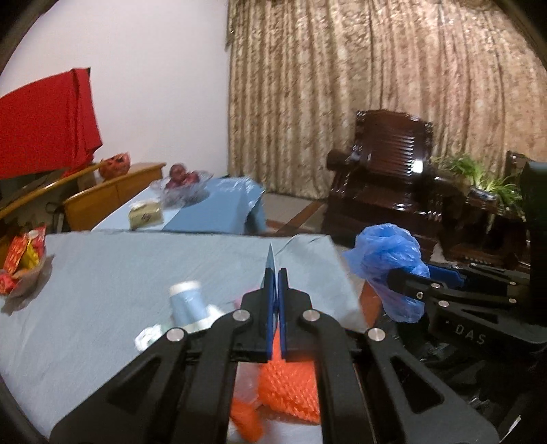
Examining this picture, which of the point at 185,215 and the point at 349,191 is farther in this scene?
the point at 349,191

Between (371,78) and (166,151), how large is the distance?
204.8 cm

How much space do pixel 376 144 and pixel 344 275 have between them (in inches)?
63.03

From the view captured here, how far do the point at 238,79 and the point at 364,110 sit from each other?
1.566m

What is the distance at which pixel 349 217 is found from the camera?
1.289 metres

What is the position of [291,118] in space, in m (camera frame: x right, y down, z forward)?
(0.179, -1.130, 2.040)

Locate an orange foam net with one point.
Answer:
(287, 389)

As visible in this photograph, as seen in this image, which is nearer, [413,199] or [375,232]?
[375,232]

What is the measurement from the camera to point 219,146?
2.384 m

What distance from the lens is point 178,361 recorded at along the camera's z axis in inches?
2.11

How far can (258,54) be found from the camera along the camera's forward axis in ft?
6.063

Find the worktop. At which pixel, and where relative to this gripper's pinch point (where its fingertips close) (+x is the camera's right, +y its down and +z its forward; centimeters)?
[119, 273], offset (-35.6, 7.7, 24.8)

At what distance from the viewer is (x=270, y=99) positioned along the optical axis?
2.033 metres

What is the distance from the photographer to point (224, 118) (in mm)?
2318

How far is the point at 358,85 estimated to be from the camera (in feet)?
5.017

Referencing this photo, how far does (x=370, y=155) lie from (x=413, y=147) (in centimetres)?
39.6

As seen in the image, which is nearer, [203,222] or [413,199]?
[203,222]

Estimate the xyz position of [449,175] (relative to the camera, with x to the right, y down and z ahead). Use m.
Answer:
(1.072, -0.303, 0.936)

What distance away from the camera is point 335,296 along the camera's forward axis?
0.328 meters
